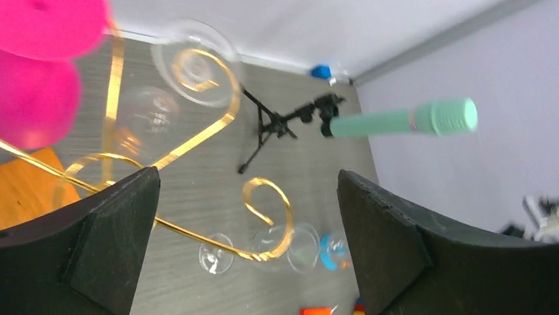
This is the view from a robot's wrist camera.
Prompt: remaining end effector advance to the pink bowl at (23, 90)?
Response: Estimated 9.1 centimeters.

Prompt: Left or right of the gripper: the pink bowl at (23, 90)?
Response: I'm going with left.

